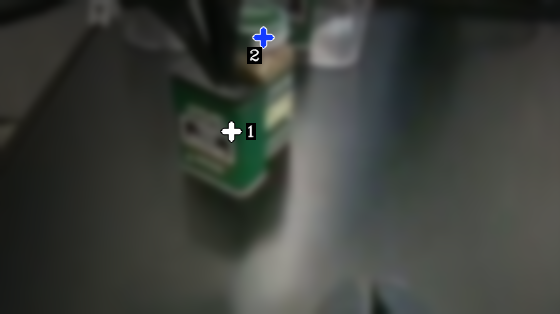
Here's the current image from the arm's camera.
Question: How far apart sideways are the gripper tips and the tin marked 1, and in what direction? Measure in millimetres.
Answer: left 73 mm

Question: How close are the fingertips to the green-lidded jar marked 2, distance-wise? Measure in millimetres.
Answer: roughly 253 mm

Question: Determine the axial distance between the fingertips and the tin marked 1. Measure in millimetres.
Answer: roughly 236 mm

